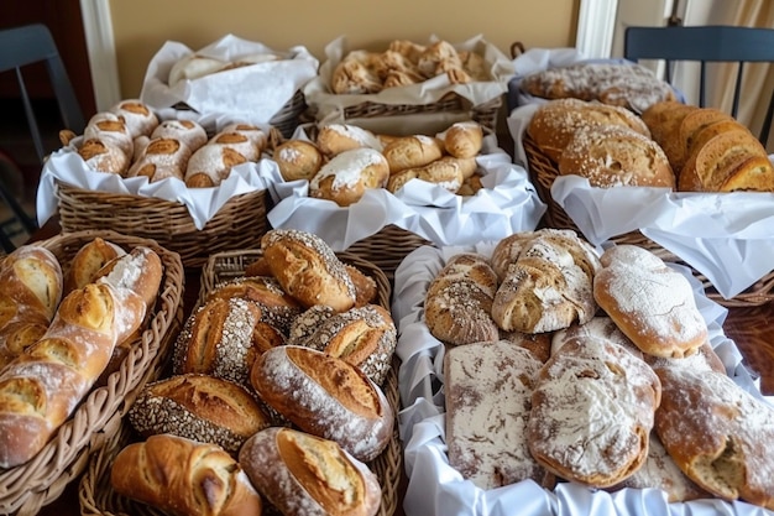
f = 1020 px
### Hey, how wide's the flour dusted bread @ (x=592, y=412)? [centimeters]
13.1 cm.

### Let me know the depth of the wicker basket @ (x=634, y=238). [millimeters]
1405 mm.

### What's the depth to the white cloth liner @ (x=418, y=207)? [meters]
1.450 m.

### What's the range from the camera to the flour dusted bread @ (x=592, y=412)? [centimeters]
107.2 cm.

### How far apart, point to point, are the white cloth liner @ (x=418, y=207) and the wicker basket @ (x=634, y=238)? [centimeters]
30.5 cm.

